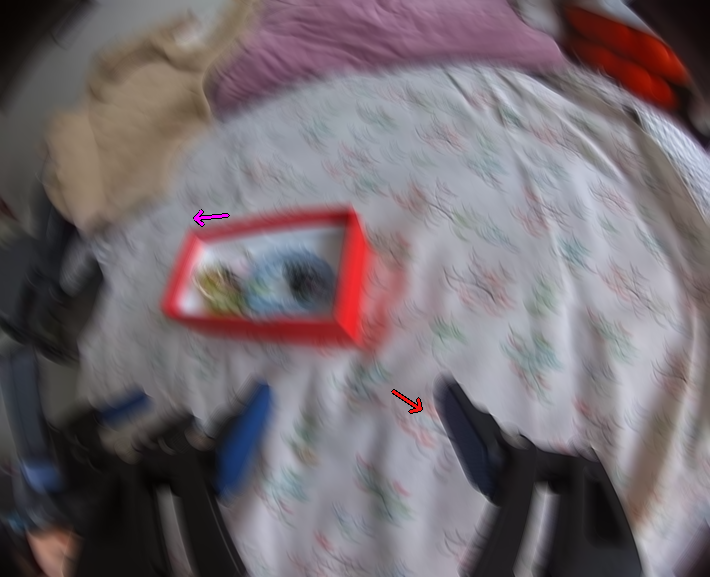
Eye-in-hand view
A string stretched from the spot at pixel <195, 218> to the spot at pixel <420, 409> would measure 396 mm.
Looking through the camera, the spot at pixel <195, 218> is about 350 mm away.
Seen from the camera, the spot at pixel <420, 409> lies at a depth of 176 mm.
